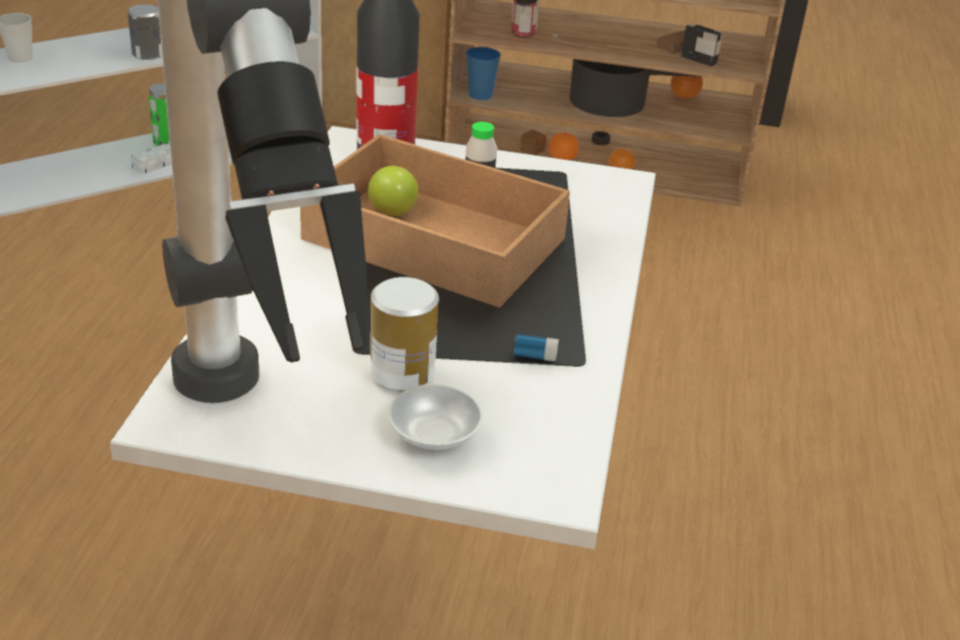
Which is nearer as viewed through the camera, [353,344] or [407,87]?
[353,344]

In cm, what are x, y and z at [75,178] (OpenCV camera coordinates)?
(-98.5, -34.4, 290.4)

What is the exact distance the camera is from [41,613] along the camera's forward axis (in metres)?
1.817

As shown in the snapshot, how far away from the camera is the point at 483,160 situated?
1.683m

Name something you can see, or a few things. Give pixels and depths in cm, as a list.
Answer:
- battery (536, 347): 139.9 cm
- bowl (435, 416): 131.4 cm

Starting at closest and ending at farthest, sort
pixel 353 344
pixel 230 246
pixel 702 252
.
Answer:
pixel 353 344, pixel 230 246, pixel 702 252

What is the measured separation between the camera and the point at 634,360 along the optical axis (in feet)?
8.027

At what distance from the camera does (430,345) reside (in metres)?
1.329

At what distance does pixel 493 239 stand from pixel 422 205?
130 millimetres

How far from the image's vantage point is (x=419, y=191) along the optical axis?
171.9 centimetres

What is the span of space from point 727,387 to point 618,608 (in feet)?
2.139

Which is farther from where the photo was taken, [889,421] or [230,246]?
[889,421]

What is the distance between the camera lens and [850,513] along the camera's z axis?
2111 millimetres

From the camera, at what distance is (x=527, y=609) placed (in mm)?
1883

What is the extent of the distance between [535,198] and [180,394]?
0.568 metres

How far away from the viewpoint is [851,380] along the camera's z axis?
2.437 metres

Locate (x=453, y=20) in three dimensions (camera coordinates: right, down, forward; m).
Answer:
(-0.064, -0.725, 2.888)

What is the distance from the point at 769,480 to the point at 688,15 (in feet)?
7.794
